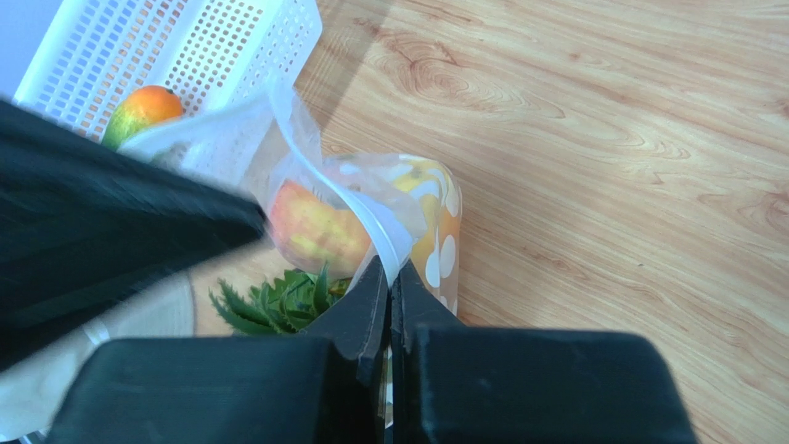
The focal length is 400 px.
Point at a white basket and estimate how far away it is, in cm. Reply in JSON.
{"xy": [198, 47], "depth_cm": 47.9}
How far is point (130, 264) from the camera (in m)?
0.099
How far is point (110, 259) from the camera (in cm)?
9.6
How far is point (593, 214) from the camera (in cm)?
31.2
